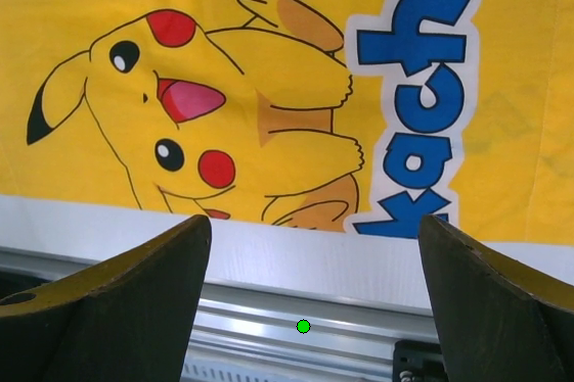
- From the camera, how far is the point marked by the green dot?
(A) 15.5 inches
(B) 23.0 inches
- A
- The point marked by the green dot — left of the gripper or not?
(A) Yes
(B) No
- A
